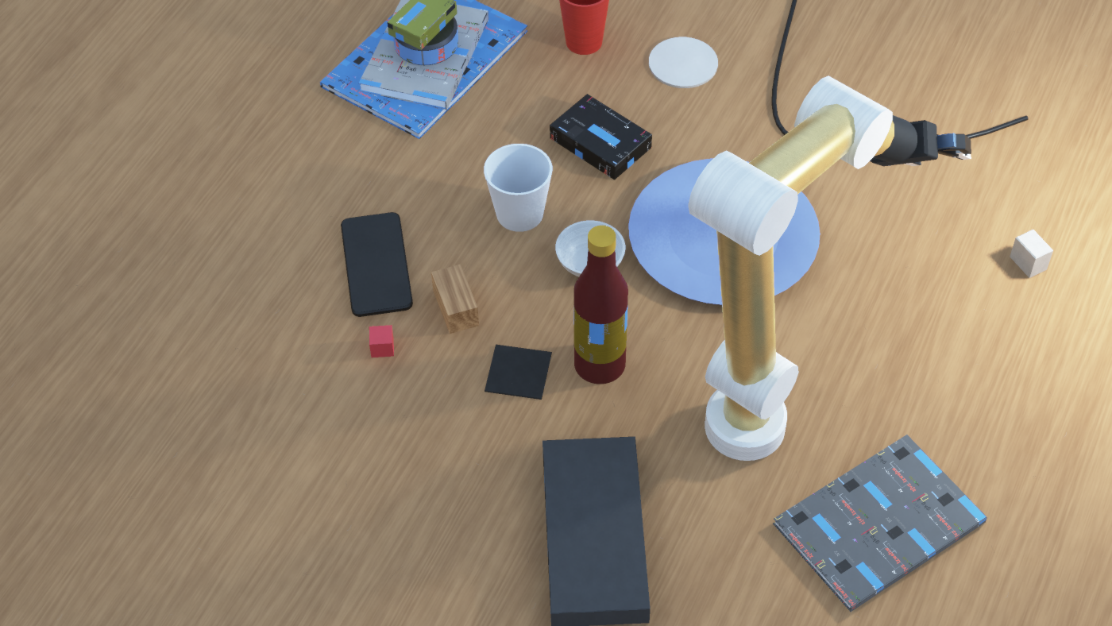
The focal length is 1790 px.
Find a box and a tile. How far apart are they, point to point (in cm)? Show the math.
Box: pixel (600, 137), depth ≈ 226.7 cm
Tile: pixel (518, 372), depth ≈ 207.7 cm
Offset across the image ≈ 30.8 cm
Depth offset = 226.7 − 207.7 = 19.0 cm
Total distance = √(offset across the image² + depth offset²) = √(30.8² + 19.0²) = 36.2 cm
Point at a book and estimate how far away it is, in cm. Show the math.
Pixel: (878, 522)
Opposite edges: (847, 472), (912, 569)
Size in pixels = √((912 − 847)² + (569 − 472)²) = 117 px
Physical size ≈ 13.2 cm
Depth = focal length × physical size / size in pixels = 1790 × 13.2 / 117 = 201.9 cm
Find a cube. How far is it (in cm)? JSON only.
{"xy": [381, 341], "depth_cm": 207.6}
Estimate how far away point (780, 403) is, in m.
1.953
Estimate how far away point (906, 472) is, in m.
1.979
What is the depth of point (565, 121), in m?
2.283
